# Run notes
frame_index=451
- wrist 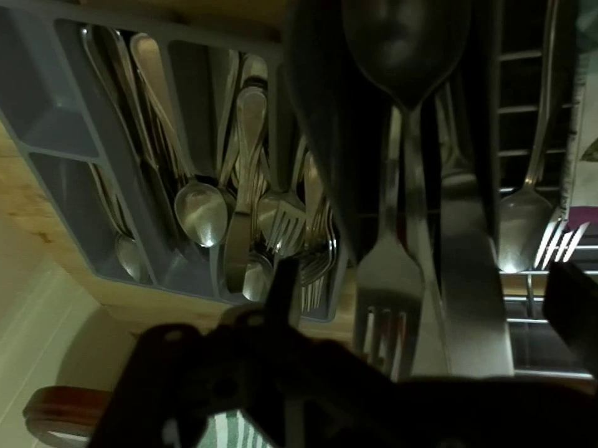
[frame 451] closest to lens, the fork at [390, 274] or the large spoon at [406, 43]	large spoon
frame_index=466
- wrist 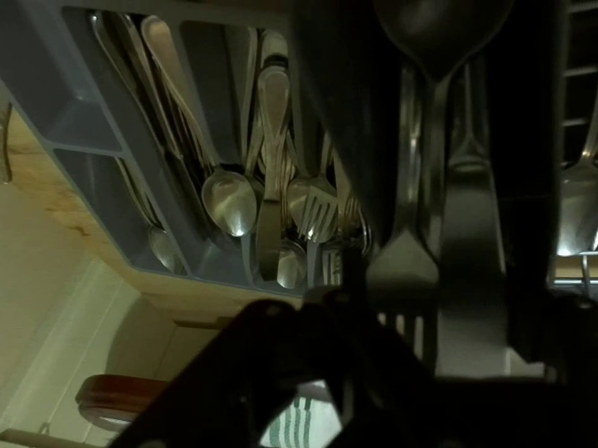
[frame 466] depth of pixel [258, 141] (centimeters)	33
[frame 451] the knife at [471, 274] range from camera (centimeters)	16
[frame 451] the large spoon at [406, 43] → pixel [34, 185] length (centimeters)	44
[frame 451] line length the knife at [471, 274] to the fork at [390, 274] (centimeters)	3
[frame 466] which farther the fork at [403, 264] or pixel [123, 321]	pixel [123, 321]
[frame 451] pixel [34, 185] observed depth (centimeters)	47
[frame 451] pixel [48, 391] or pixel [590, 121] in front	pixel [590, 121]
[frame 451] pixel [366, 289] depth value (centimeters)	18
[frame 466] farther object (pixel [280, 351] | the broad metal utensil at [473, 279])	broad metal utensil at [473, 279]
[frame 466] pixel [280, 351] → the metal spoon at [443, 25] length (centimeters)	9
